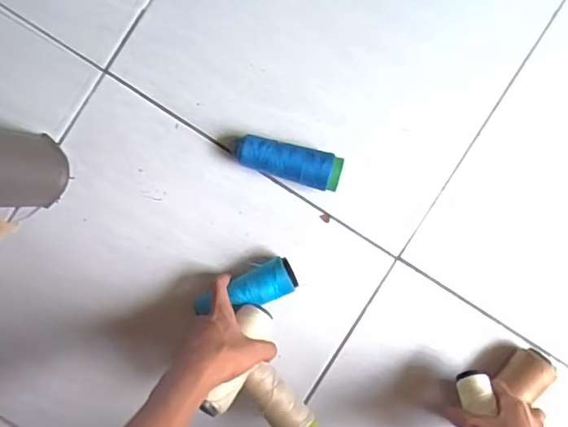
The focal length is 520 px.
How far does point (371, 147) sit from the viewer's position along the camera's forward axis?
58.5 cm

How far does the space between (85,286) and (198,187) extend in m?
0.170

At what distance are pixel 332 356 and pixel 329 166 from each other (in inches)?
8.67

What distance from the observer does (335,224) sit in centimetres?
59.9

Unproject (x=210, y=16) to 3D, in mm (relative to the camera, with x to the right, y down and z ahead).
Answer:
(-82, -220, 580)

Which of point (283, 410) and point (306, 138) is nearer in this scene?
point (283, 410)

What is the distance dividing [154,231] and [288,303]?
17.5cm

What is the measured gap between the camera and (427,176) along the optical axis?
58.2 cm

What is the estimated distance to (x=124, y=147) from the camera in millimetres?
590

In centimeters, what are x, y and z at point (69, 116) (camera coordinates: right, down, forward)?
(-24.4, -11.0, 59.1)

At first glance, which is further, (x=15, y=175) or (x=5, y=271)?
(x=5, y=271)

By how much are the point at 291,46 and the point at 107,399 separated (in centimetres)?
45.0

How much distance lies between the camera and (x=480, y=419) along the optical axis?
1.673 ft

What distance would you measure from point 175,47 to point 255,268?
10.41 inches

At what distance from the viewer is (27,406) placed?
57.6 cm

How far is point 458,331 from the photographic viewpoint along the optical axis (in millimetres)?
589

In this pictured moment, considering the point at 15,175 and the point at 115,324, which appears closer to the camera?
the point at 15,175

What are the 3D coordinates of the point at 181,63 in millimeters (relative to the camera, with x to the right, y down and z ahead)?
(-117, -170, 589)

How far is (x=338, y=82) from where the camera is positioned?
0.592 m

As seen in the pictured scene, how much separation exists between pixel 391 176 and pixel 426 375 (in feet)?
0.762

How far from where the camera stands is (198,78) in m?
0.590
